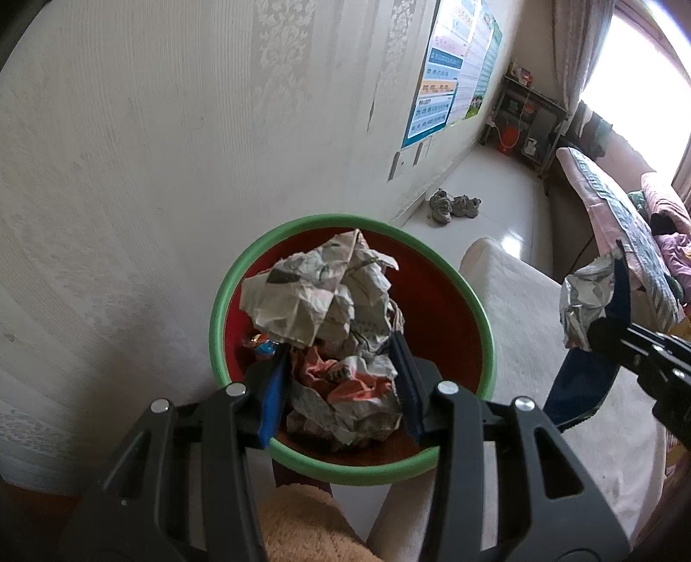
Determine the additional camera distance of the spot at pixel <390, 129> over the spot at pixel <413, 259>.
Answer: 9.5 in
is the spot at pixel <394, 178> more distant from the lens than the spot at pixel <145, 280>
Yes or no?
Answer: yes
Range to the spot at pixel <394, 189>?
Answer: 29.9 in
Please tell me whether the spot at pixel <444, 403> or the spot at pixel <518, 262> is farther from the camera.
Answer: the spot at pixel <518, 262>
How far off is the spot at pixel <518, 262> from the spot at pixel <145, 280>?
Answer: 18.7 in
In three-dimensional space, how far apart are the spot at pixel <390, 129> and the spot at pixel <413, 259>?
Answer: 15.1 in
